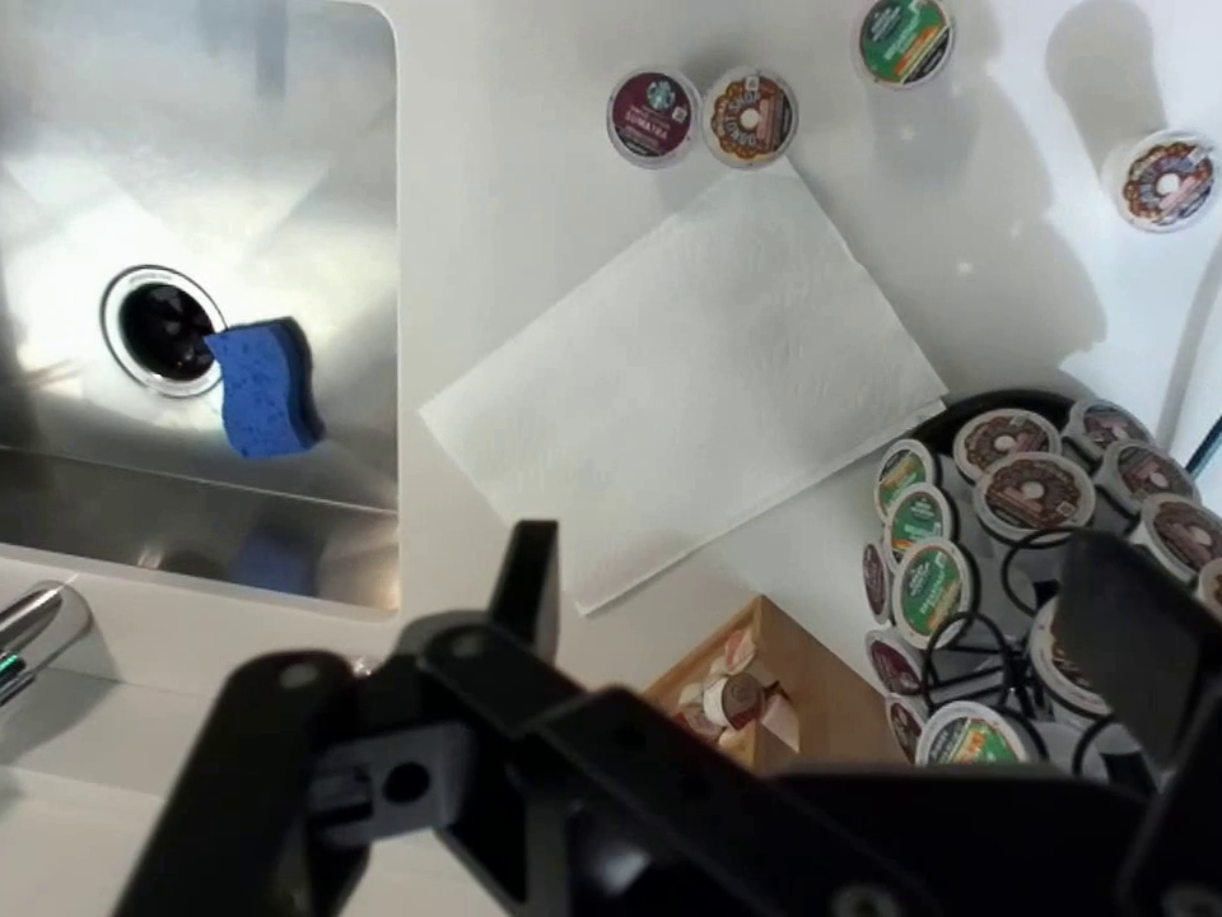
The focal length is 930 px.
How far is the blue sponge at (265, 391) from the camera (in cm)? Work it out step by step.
Actual size ≈ 11.7 cm
Edge pixels: (251, 325), (279, 455)
Size in the image = √((279 − 251)² + (455 − 325)²) = 133 px
Depth = focal length × actual size / size in the image = 930 × 11.7 / 133 = 81.8 cm
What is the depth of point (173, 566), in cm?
75.8
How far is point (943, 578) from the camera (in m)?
0.407
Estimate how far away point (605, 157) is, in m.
0.530
